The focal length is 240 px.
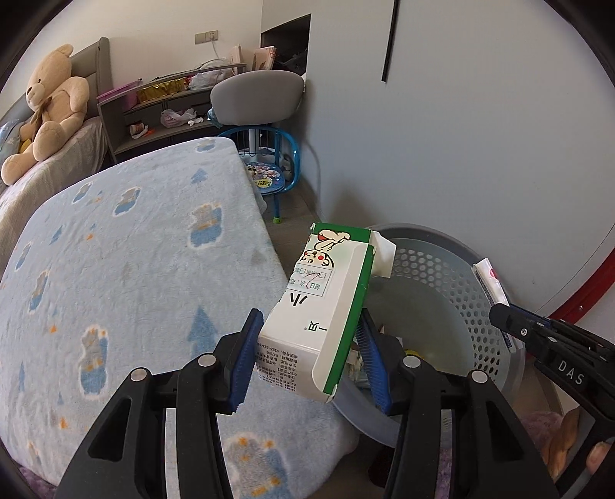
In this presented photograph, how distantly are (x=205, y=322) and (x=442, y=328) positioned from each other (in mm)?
346

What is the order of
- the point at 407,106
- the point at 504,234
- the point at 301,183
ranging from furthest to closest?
the point at 301,183 > the point at 407,106 > the point at 504,234

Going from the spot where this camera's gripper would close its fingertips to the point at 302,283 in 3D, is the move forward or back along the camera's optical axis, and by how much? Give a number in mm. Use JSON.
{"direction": "back", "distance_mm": 21}

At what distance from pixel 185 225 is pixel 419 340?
1.432ft

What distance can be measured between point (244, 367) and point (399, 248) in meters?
0.274

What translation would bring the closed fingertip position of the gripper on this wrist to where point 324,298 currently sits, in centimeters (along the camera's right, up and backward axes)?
(0.7, 1.9, 2.8)

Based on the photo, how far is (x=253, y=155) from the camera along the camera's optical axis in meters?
1.009

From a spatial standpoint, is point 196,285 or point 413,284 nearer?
point 196,285

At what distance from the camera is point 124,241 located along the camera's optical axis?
268mm

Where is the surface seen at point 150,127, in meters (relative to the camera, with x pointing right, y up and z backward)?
(-0.962, 0.818, -1.017)

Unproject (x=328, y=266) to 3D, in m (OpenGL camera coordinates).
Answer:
(0.009, -0.002, -0.112)

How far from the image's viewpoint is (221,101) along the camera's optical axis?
2.209 ft

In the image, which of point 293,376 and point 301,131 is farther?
point 301,131

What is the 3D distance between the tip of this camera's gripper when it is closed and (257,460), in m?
0.128

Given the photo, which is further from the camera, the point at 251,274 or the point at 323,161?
the point at 323,161

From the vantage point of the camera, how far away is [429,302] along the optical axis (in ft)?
1.134

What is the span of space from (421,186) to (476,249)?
6.67 inches

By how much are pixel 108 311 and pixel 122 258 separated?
0.084 m

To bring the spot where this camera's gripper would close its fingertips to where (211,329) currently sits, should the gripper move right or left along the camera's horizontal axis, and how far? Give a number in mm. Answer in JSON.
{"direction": "left", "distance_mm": 92}

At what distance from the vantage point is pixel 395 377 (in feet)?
0.228

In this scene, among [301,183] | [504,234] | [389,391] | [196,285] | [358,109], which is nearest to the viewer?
[389,391]

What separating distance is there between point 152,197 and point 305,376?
0.399 meters

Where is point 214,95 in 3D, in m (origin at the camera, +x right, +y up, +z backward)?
(-0.341, 0.603, -0.645)

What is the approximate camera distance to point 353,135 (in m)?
0.589

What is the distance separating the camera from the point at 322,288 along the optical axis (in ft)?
0.347

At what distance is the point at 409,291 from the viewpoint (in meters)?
0.356

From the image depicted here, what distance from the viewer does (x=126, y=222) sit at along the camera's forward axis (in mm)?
293
